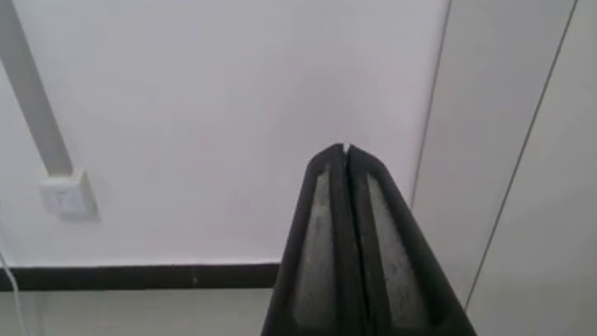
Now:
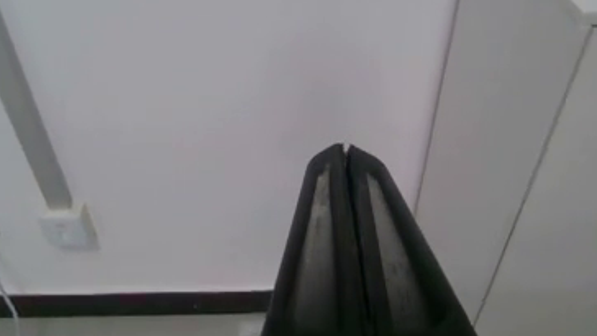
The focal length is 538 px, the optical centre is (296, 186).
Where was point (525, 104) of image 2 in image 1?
[526, 47]
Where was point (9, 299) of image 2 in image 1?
[10, 271]
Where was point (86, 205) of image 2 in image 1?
[86, 172]
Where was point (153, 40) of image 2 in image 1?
out of view
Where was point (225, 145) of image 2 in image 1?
[226, 110]
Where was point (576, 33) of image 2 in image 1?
out of view
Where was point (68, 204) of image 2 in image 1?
[68, 171]
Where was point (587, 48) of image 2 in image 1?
out of view
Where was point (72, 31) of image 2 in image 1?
out of view
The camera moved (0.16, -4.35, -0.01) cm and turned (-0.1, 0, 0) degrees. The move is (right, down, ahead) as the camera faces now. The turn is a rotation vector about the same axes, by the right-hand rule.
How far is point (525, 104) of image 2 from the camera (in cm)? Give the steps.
In image 1: (526, 47)
Lens distortion: small
Without the rotation = (526, 47) rotated by (0.1, 0, 0) degrees = (526, 46)
Shift in y = 46 − 104 = -58 px
Pixels from centre = 46 − 186 = -140 px
Depth = (focal length × move down − pixels from centre × move ahead) ÷ shift = (538 × (-4.35) − (-140) × (-0.01)) ÷ (-58) = (-2340.3 − 1.4) ÷ (-58) = -2341.7 ÷ (-58) = 40.4 cm
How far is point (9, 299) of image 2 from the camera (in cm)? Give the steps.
In image 1: (10, 271)
Lens distortion: small
Without the rotation = (10, 271) rotated by (0.1, 0, 0) degrees = (10, 270)
Shift in y = 270 − 299 = -29 px
Pixels from centre = 270 − 186 = 84 px
Depth = (focal length × move down − pixels from centre × move ahead) ÷ shift = (538 × (-4.35) − 84 × (-0.01)) ÷ (-29) = (-2340.3 − (-0.84)) ÷ (-29) = -2339.46 ÷ (-29) = 80.7 cm
